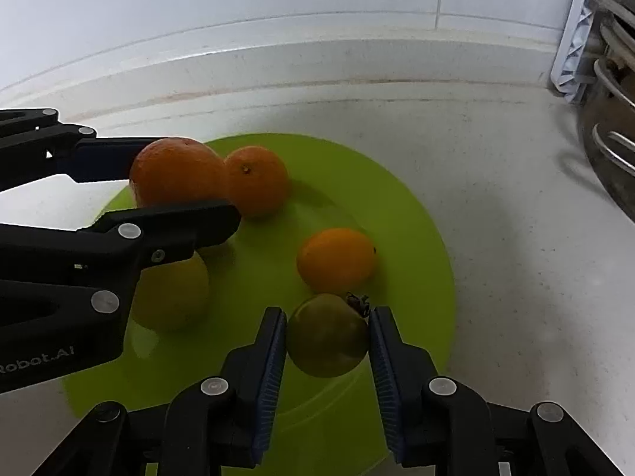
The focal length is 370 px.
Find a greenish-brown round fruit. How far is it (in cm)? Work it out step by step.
Location: (327, 336)
Endpoints: (296, 308), (355, 367)
Span in pixels = √((355 − 296)² + (367 − 308)²) = 83 px
Physical span ≈ 2.6 cm
Distance = focal length × physical span / span in pixels = 370 × 2.6 / 83 = 11.6 cm
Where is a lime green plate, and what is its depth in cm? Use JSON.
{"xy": [327, 430], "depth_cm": 13.8}
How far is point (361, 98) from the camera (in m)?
0.30
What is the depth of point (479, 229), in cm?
21.3
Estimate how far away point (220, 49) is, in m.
0.28
